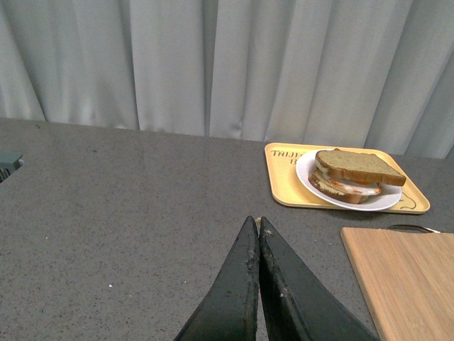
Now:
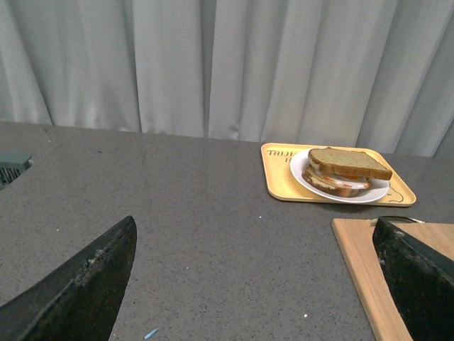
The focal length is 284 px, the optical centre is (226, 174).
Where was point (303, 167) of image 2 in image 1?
[309, 170]
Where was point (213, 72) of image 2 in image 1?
[214, 67]
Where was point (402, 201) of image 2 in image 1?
[415, 208]
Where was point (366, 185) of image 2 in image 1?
[377, 190]
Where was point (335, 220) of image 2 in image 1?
[344, 229]
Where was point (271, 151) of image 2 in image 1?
[275, 152]
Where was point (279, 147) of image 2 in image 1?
[284, 147]
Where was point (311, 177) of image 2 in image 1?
[318, 182]
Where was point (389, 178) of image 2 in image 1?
[402, 184]
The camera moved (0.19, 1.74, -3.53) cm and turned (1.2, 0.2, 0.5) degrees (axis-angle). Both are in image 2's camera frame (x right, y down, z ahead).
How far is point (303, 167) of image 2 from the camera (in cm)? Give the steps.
In image 1: (309, 170)
Lens distortion: small
Without the rotation = (309, 170) rotated by (-1.2, -0.2, -0.5) degrees = (308, 175)
Shift in y = 175 - 167 = 8 px, too small to triangulate
Depth by eye ≈ 62.0 cm
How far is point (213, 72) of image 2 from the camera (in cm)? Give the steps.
In image 1: (214, 67)
Lens distortion: small
Without the rotation = (214, 67) rotated by (-1.2, -0.2, -0.5) degrees = (212, 74)
Shift in y = 74 - 72 = 2 px, too small to triangulate
Depth by eye ≈ 67.0 cm
